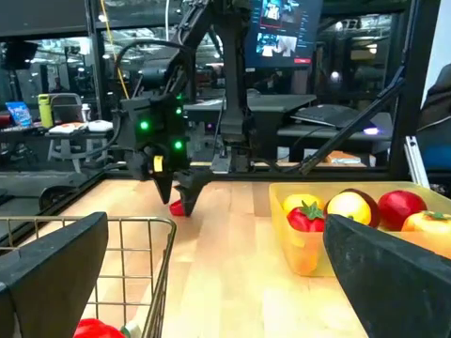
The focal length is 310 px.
end effector move to the basket located at (127, 300) (L/R, U/D, F/B) (cm)	8.8 left / 21.3 down / 19.2 forward
hand lateral shift for the red fruit located at (400, 203) (cm)	26.6 right
end effector to the red fruit located at (400, 203) axial (cm)	26.6
